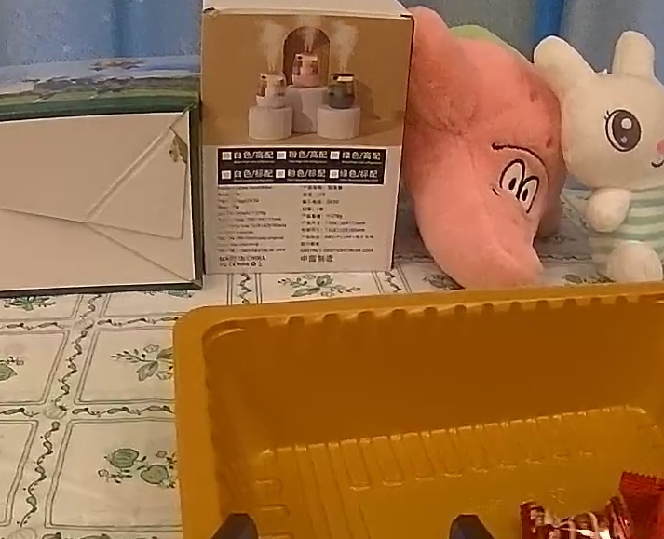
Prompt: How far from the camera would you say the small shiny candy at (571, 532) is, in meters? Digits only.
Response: 0.261

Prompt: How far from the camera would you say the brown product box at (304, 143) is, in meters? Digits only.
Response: 0.449

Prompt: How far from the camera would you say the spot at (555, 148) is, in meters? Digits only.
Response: 0.490

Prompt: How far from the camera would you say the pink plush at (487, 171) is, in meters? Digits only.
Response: 0.474

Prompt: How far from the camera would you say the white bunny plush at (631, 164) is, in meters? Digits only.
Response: 0.456

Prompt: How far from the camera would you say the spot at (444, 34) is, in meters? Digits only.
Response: 0.454

